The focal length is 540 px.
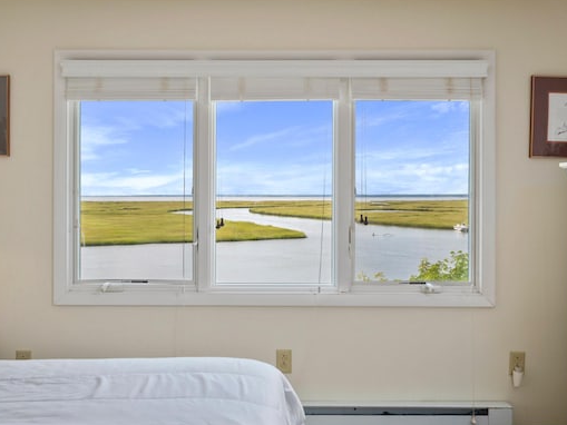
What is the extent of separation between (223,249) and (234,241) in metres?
0.08

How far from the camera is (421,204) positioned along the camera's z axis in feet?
9.96

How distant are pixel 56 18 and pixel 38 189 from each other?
0.95 metres

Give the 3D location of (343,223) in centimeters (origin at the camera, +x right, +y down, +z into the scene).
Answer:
(34, 6, 300)

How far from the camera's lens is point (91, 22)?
2914 millimetres

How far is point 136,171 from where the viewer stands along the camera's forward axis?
119 inches

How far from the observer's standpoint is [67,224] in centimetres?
295

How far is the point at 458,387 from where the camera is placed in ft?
9.70

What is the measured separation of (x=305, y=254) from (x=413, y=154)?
2.72 feet

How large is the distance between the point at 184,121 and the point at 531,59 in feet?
6.37

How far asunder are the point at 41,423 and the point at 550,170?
2711 millimetres

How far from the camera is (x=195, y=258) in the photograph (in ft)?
9.90

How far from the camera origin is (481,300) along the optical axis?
296cm

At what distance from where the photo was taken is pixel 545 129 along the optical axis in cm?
293

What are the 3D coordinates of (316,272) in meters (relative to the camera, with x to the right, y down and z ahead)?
(0.19, 0.34, 3.04)

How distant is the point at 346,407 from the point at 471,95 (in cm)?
182

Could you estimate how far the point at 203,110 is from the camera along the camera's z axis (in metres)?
2.96

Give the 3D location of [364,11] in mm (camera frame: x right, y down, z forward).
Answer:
(445, -1101, 2920)
